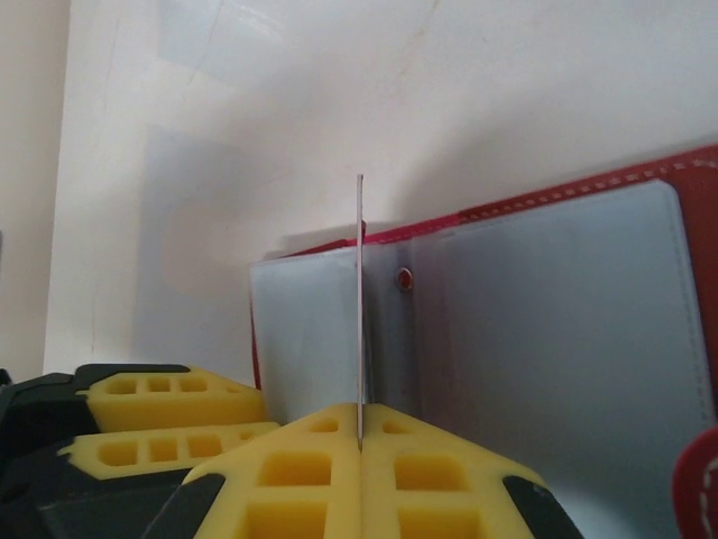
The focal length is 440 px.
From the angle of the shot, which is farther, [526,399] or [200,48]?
[200,48]

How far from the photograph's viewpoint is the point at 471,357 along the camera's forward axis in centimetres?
11.6

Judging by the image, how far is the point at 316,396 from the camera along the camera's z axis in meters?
0.143

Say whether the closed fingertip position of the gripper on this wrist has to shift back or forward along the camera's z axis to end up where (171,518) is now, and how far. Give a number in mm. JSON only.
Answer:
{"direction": "back", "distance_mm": 40}

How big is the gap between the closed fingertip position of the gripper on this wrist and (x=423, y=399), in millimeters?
37

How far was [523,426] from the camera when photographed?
0.346 ft

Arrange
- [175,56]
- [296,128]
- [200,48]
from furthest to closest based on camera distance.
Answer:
[175,56]
[200,48]
[296,128]

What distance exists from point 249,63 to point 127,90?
7.79 inches

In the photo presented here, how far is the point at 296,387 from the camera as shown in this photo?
0.492 ft

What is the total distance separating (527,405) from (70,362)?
1.515 feet

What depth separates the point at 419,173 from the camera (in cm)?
13.5

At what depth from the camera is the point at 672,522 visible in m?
0.083

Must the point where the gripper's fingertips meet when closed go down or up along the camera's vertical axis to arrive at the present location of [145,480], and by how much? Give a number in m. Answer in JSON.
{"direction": "down", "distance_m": 0.022}

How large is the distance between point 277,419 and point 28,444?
7.8cm

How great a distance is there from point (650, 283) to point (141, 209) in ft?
1.010

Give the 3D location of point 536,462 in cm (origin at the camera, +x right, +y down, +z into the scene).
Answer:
(4.2, 4.5, 10.2)

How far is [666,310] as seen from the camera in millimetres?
86

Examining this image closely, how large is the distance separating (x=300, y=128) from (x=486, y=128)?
0.086 meters

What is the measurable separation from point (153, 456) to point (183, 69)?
23.4cm

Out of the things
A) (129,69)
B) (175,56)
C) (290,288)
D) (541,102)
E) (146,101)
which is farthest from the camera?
(129,69)

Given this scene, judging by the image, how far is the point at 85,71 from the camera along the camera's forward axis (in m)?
0.460

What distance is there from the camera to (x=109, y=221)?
36.3 centimetres

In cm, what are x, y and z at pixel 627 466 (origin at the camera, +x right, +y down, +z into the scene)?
(5.5, 4.0, 8.9)

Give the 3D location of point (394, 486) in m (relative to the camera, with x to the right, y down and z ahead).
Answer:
(0.005, 0.031, 0.062)

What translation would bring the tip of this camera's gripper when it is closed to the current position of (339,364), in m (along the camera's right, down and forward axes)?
(-0.007, -0.005, 0.041)

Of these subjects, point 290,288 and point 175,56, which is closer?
point 290,288
